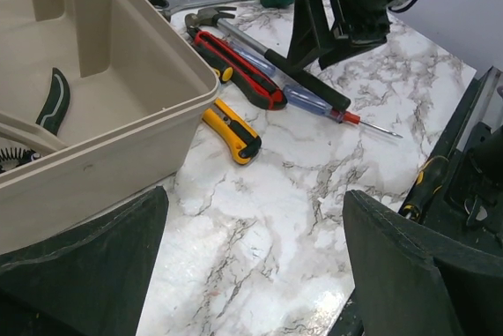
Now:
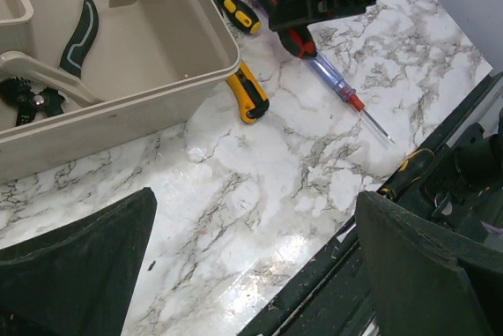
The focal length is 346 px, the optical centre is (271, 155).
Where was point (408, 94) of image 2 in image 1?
[402, 108]
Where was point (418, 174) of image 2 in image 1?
[438, 183]
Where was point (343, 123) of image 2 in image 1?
[343, 146]
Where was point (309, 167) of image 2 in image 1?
[319, 198]
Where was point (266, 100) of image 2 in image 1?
[257, 137]
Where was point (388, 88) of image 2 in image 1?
[379, 106]
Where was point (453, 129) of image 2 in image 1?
[458, 134]
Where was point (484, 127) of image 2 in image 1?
[489, 125]
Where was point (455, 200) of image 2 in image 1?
[487, 203]
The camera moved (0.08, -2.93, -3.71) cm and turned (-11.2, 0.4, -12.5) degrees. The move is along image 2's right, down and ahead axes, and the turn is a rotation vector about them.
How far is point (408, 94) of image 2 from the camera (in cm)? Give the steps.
Same point in image 1: (402, 108)
Lens distortion: small
Without the rotation = (402, 108) rotated by (11.2, -0.4, 12.5) degrees = (419, 68)
Parallax in y = 68 − 94 = -26 px
Pixels from centre = 68 − 155 = -87 px
Depth = (focal length × move down − pixels from centre × move ahead) ÷ parallax = (346 × (-2.93) − (-87) × (-3.71)) ÷ (-26) = (-1013.78 − 322.77) ÷ (-26) = -1336.55 ÷ (-26) = 51.4 cm
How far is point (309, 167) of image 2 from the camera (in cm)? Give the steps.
Same point in image 1: (319, 198)
Lens distortion: small
Without the rotation = (319, 198) rotated by (11.2, -0.4, 12.5) degrees = (313, 140)
Parallax in y = 140 − 167 = -27 px
Pixels from centre = 140 − 155 = -15 px
Depth = (focal length × move down − pixels from centre × move ahead) ÷ parallax = (346 × (-2.93) − (-15) × (-3.71)) ÷ (-27) = (-1013.78 − 55.65) ÷ (-27) = -1069.43 ÷ (-27) = 39.6 cm
